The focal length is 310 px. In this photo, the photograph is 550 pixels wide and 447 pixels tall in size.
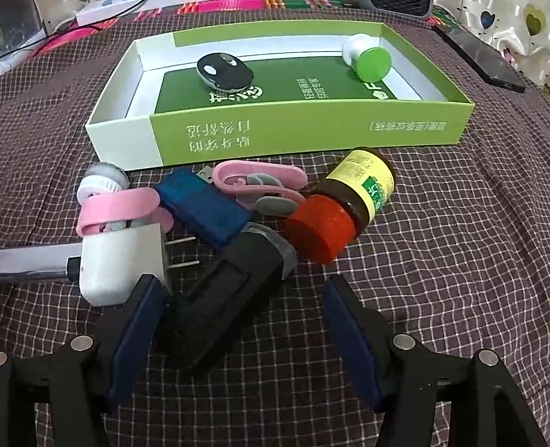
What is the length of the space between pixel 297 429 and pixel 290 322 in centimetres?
4.6

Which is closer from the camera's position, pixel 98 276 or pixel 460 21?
pixel 98 276

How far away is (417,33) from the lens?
330 millimetres

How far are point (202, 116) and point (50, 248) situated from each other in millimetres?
106

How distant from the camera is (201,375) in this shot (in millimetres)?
111

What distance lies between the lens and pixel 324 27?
0.243 metres

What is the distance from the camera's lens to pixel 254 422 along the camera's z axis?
0.338 ft

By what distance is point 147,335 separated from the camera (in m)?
0.091

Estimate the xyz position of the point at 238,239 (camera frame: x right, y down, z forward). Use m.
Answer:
(-0.015, 0.007, 0.129)

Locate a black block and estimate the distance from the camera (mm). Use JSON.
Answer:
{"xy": [226, 307], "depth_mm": 112}

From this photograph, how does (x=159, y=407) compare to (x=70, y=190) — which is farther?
(x=70, y=190)

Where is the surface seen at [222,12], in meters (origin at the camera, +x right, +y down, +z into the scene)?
(-0.062, -0.275, 0.333)

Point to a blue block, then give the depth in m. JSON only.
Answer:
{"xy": [203, 206], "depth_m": 0.144}

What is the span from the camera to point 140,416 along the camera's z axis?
0.100 m

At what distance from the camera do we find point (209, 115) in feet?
0.477

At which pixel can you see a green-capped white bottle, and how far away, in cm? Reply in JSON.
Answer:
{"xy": [367, 58], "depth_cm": 21.1}

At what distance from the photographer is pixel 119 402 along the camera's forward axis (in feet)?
0.201

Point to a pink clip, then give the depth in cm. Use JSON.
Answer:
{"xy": [120, 208], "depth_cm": 13.4}

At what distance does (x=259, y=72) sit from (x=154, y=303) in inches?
8.09

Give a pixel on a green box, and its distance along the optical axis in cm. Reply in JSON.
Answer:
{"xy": [291, 138], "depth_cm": 16.8}

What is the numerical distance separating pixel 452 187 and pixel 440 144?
36 millimetres

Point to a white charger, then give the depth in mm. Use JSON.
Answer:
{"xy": [120, 261], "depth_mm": 120}
